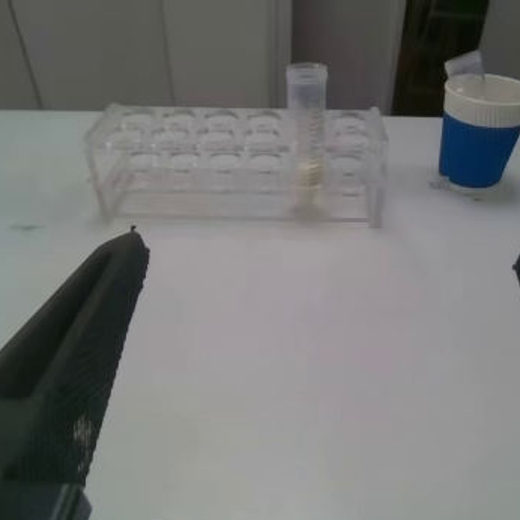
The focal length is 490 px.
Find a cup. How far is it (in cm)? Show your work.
Pixel: (490, 99)
Opposite edges: (483, 188), (492, 76)
Size in the image = √((492 - 483)² + (188 - 76)²) = 112 px
True size ≈ 10.0 cm
Distance = focal length × true size / size in the image = 490 × 10.0 / 112 = 43.8 cm
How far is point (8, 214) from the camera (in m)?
0.42
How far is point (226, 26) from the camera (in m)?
1.09
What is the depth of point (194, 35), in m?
1.18
